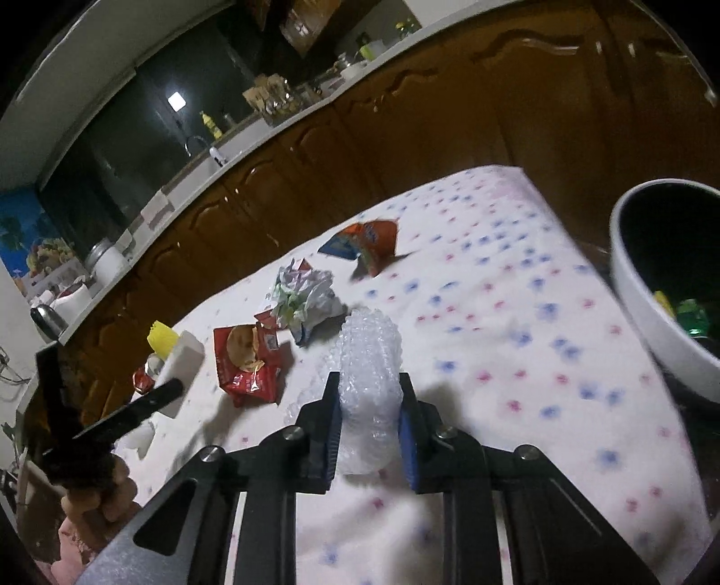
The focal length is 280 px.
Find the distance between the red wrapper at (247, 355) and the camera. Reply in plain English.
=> 25 cm.
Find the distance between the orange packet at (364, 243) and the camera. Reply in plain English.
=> Approximately 27 cm.
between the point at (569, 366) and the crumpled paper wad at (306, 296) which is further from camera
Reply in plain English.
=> The more distant is the crumpled paper wad at (306, 296).
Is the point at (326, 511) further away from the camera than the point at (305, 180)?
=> no
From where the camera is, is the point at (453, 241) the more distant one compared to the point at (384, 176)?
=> no
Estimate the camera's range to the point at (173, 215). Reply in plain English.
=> The camera is 112 cm from the point at (173, 215).
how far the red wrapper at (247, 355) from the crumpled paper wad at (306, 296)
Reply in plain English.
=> roughly 8 cm
